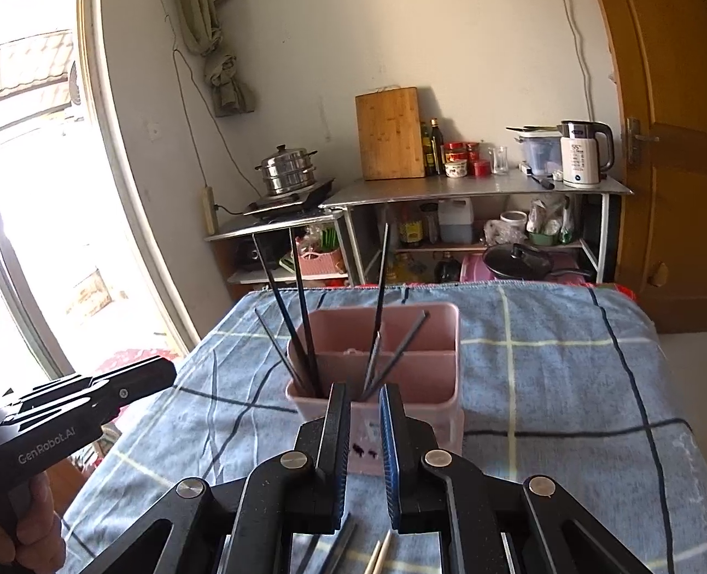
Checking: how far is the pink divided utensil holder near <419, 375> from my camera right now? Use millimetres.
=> 279
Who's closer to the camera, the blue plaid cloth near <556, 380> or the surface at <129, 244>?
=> blue plaid cloth near <556, 380>
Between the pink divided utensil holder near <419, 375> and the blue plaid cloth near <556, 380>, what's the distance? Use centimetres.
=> 20
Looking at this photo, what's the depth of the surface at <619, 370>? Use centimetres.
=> 31
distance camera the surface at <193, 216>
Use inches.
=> 58
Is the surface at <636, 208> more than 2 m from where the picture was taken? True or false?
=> False
